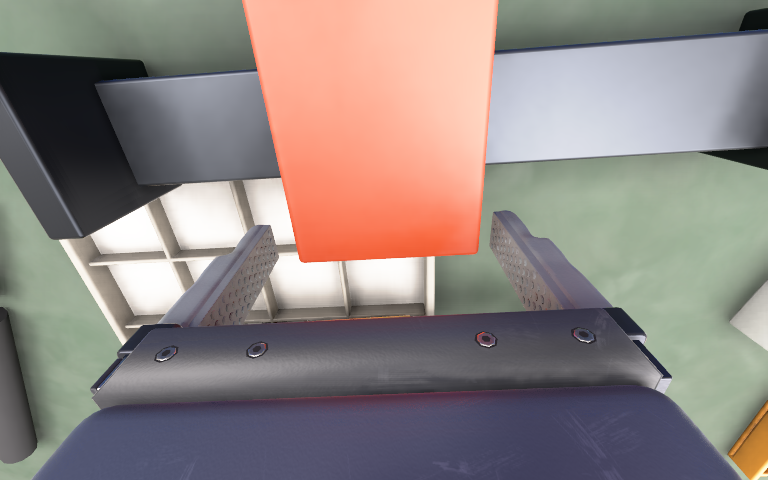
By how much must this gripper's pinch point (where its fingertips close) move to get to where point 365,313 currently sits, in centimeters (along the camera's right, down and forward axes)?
(-1.3, 5.7, 7.1)

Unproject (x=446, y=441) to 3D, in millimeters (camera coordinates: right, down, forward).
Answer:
(10, 32, 51)

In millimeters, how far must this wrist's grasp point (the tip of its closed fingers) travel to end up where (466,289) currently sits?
109

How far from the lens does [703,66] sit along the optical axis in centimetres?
13.8

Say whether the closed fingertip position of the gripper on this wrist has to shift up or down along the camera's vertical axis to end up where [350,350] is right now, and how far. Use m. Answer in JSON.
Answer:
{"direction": "down", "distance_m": 0.026}

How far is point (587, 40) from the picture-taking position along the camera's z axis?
6.60 inches

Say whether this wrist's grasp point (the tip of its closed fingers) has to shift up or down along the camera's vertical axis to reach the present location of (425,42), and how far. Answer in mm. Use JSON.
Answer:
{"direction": "up", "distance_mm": 53}

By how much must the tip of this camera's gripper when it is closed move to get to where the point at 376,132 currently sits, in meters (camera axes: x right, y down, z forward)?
(-0.001, -0.032, -0.062)

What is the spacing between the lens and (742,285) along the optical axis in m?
0.238

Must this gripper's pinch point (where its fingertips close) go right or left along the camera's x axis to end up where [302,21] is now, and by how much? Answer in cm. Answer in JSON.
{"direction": "left", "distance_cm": 2.1}

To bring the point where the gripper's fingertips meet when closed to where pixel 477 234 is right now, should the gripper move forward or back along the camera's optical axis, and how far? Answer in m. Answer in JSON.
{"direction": "back", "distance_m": 0.046}

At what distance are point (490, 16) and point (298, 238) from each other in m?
0.092

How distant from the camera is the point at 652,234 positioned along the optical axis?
0.219 meters

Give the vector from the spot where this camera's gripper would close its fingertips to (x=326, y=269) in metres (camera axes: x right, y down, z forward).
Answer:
(-0.040, 0.024, 0.065)

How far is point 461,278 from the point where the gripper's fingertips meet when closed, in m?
0.100

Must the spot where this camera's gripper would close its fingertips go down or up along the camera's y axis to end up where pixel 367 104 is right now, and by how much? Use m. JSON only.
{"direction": "up", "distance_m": 0.039}

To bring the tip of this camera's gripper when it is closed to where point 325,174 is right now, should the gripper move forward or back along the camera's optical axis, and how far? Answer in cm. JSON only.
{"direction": "back", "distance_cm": 5.6}

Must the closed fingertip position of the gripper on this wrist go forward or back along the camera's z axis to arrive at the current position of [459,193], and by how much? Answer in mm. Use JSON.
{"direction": "back", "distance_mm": 53}

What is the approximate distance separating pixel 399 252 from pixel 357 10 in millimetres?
77

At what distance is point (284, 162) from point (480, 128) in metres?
0.065
